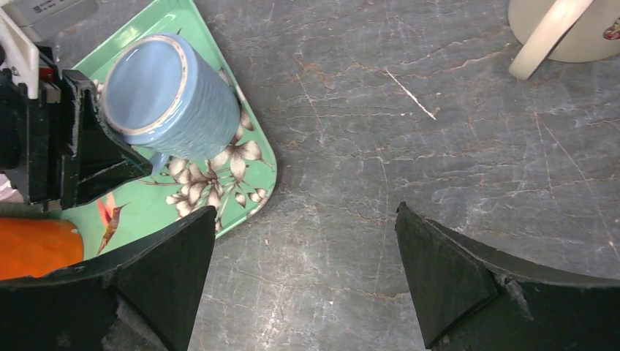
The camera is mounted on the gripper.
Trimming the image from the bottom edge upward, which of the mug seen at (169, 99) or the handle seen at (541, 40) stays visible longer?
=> the handle
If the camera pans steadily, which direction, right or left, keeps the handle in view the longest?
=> right
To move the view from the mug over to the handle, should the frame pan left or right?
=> right
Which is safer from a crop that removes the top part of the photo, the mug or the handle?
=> the mug
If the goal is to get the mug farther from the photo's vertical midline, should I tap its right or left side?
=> right
